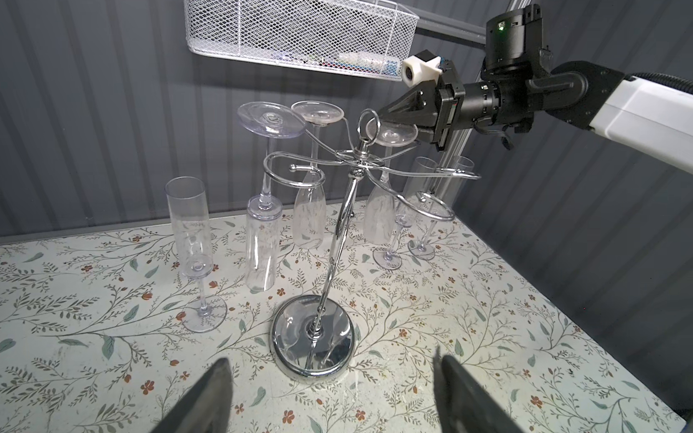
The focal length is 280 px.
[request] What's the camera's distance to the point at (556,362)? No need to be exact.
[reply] It's roughly 22 inches from the lens.
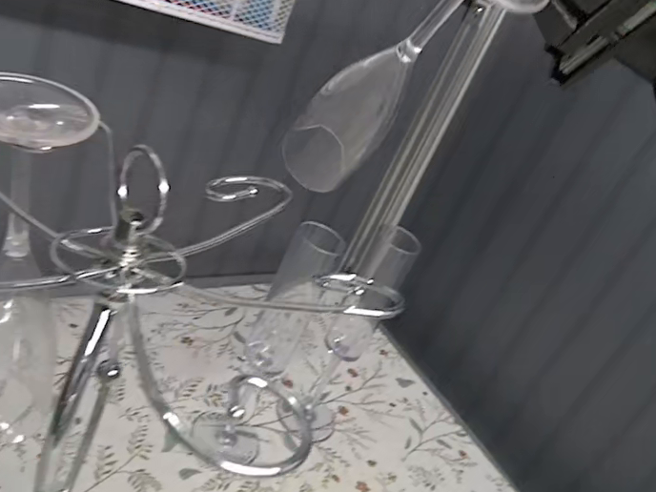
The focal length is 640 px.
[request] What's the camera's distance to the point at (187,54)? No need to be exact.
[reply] It's roughly 27 inches from the lens.
